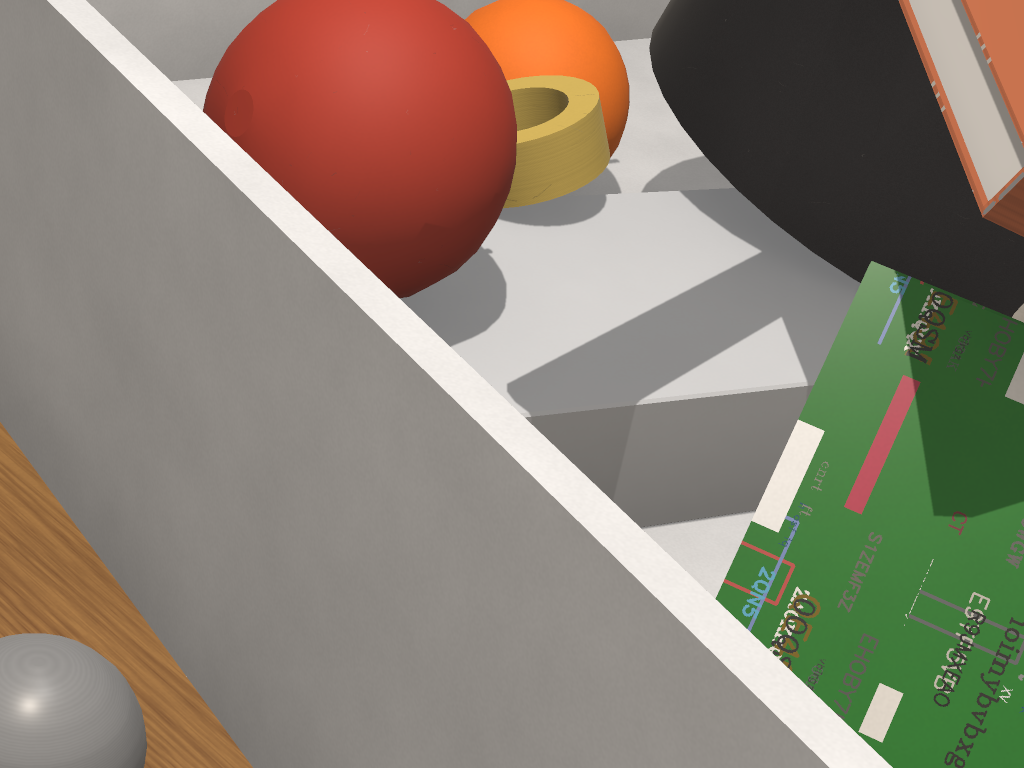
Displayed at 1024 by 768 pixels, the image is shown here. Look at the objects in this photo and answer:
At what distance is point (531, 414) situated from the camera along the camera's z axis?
460 mm

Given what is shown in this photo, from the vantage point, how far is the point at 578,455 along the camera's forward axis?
47.5cm

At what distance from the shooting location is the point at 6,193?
46.0 cm

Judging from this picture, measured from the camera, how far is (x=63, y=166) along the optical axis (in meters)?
0.431

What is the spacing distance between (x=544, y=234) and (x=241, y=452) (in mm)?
177

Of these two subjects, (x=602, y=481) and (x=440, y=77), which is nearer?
(x=440, y=77)

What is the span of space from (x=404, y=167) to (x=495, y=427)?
137 millimetres

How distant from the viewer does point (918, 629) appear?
38.1 centimetres

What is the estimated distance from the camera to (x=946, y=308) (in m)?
0.400

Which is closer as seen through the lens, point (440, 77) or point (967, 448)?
point (967, 448)

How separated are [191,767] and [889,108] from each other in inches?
10.21

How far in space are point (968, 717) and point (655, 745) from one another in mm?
109

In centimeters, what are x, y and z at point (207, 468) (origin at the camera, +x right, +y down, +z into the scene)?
(-6.4, 1.8, 39.8)

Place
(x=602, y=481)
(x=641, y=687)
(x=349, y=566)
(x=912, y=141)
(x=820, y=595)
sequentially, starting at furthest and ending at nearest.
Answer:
1. (x=912, y=141)
2. (x=602, y=481)
3. (x=820, y=595)
4. (x=349, y=566)
5. (x=641, y=687)

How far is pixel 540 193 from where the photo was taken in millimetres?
536

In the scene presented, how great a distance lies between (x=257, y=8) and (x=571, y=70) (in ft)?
0.440

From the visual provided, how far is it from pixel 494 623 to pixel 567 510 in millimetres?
32

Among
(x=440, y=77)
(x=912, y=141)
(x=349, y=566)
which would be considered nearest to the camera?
(x=349, y=566)

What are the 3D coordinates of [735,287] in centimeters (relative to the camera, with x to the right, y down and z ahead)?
(6.3, -2.7, 53.6)

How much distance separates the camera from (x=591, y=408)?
1.537ft

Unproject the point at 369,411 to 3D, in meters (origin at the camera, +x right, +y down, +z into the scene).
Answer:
(-0.026, 0.005, 0.341)

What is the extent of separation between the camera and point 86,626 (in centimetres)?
43.2

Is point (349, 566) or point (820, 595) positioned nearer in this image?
point (349, 566)
